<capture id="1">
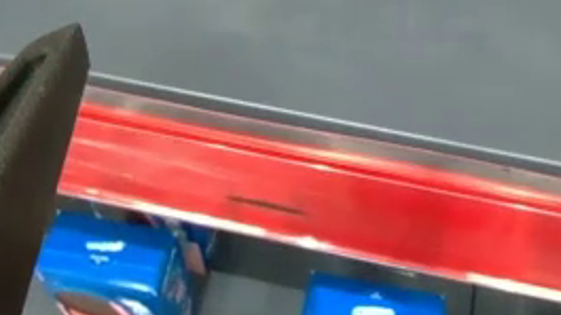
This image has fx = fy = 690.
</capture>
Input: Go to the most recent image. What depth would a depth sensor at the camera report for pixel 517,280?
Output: About 0.246 m
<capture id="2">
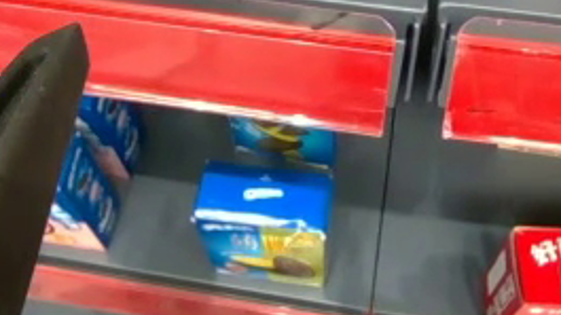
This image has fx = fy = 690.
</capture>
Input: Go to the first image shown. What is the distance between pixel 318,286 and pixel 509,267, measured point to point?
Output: About 0.283 m
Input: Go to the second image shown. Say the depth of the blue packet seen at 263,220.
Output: About 0.519 m
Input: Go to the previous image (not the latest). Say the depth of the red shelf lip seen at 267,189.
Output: About 0.252 m
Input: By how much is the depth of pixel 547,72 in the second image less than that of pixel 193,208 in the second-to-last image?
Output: 0.035 m
